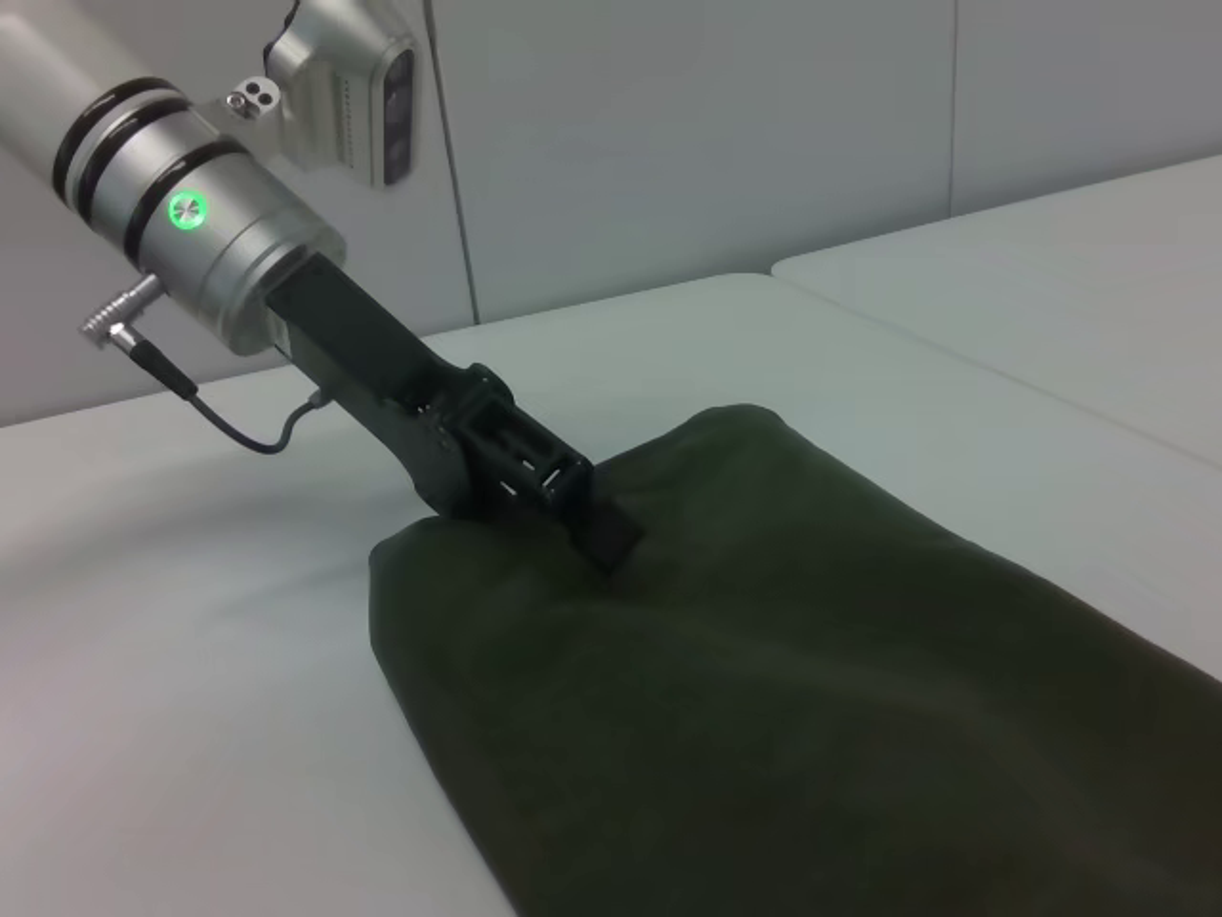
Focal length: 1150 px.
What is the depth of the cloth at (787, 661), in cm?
37.2
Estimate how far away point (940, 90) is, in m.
0.85
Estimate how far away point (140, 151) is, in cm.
41.7
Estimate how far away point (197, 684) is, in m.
0.42
